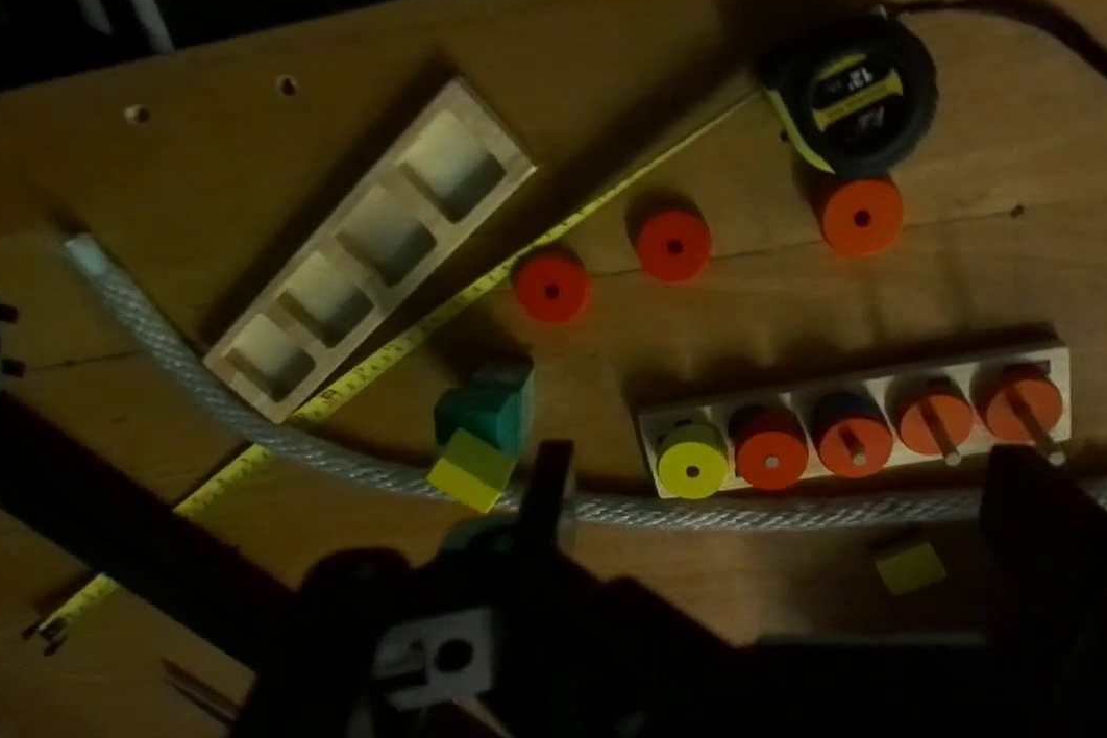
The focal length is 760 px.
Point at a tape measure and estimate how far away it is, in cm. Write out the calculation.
Location: (851, 82)
Endpoints: (828, 30), (890, 168)
Apparent span = sqrt((890 - 828)^2 + (168 - 30)^2) = 151 px
True span: about 6.2 cm
Distance = focal length * true span / apparent span = 760 * 6.2 / 151 = 31.2 cm
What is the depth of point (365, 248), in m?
0.403
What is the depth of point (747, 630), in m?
0.483
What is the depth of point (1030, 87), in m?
0.335
